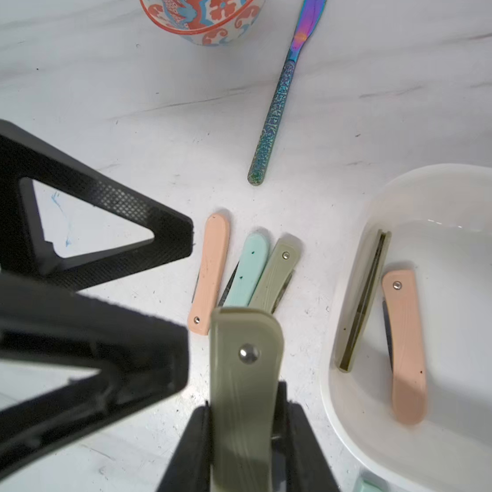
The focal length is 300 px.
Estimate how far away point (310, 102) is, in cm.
25.7
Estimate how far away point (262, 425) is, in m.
0.086
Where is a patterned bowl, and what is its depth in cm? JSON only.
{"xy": [206, 12], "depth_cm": 28.4}
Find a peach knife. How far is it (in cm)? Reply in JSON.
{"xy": [405, 348], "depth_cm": 20.9}
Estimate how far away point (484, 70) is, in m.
0.223
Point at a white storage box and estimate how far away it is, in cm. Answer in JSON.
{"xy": [478, 191], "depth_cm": 17.4}
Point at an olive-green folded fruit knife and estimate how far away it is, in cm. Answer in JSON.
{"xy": [246, 356], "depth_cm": 8.6}
